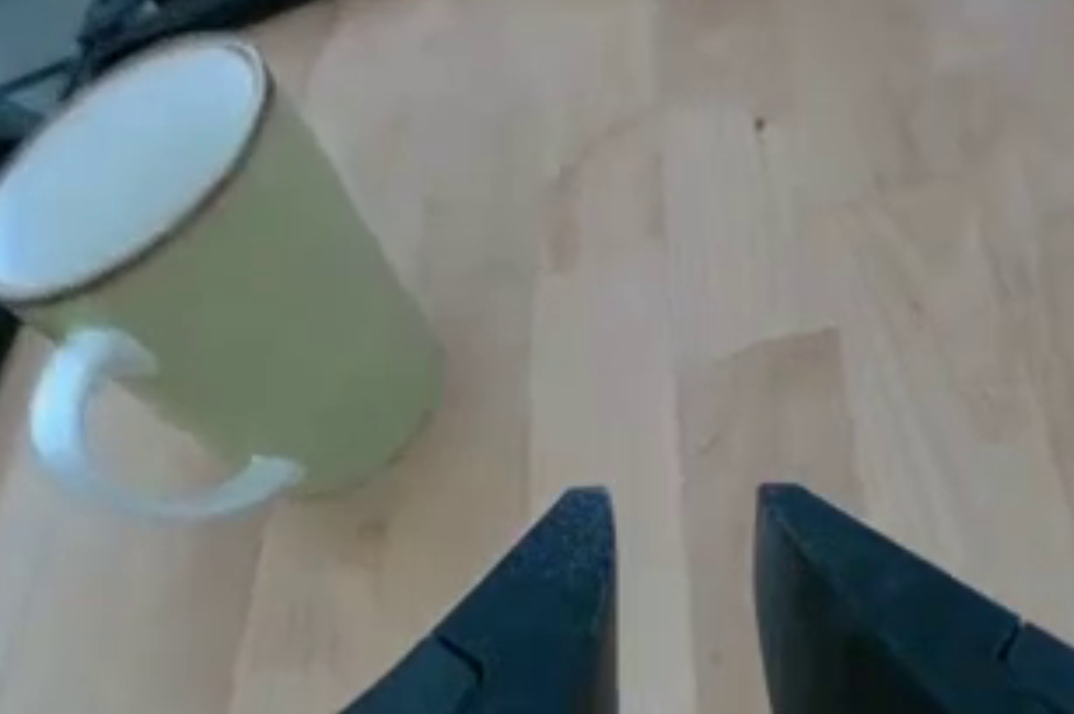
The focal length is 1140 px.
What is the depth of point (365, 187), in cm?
45.5
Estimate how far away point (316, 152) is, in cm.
31.6
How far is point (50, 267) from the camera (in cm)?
28.2
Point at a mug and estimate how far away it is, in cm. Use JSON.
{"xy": [176, 243], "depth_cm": 27.4}
